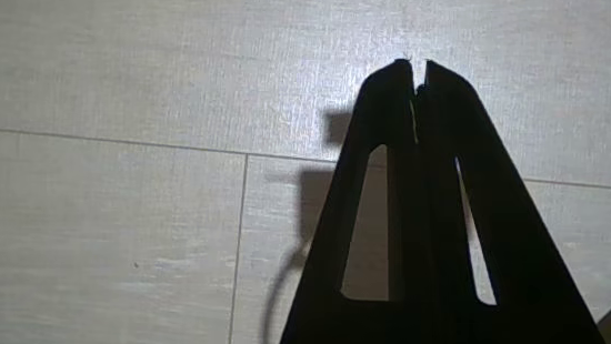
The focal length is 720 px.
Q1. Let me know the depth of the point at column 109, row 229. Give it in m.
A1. 0.602

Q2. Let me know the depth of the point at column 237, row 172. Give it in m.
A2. 0.589

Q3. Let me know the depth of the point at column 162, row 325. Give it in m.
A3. 0.602

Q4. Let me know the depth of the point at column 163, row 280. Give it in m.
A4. 0.600

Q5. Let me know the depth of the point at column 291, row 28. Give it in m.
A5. 0.578

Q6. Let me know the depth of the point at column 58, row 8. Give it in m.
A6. 0.595

